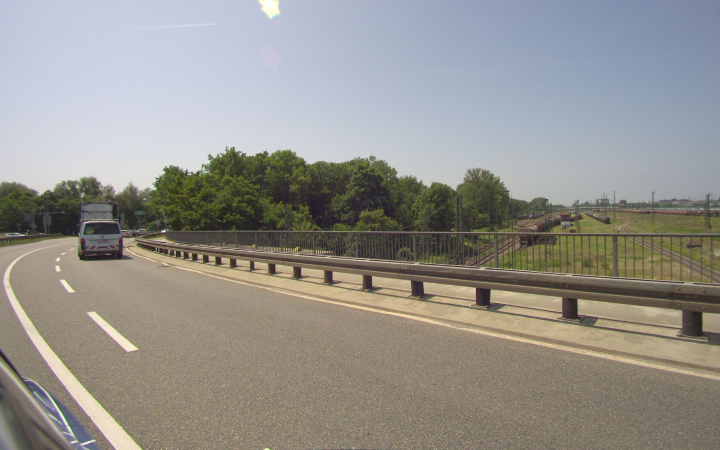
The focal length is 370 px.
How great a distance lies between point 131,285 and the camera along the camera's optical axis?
10083 mm

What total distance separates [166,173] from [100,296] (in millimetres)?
70584

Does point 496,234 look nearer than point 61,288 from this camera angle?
Yes

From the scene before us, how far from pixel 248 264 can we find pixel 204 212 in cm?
4069

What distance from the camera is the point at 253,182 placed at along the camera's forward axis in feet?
249

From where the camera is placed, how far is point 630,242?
7.06 m

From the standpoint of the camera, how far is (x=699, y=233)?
20.8 feet

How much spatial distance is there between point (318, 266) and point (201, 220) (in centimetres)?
4676

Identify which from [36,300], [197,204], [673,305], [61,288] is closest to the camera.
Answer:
[673,305]

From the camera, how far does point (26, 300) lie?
8.01 meters

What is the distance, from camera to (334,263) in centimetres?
835

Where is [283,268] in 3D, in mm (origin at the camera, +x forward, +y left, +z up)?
(12025, 2282, -1398)

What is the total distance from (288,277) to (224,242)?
38.2ft

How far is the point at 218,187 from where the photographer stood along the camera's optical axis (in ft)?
201

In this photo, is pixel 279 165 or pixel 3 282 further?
pixel 279 165

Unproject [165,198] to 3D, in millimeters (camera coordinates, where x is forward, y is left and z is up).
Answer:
(63543, 32061, 4237)

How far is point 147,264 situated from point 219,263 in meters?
5.25

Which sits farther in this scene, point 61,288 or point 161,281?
point 161,281

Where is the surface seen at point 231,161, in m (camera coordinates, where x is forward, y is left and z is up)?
(75.14, 24.71, 12.16)

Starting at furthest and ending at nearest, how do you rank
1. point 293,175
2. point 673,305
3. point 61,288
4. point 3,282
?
point 293,175 > point 3,282 > point 61,288 > point 673,305

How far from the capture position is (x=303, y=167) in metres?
78.6

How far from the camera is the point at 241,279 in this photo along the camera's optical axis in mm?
10632

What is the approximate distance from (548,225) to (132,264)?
63973 mm
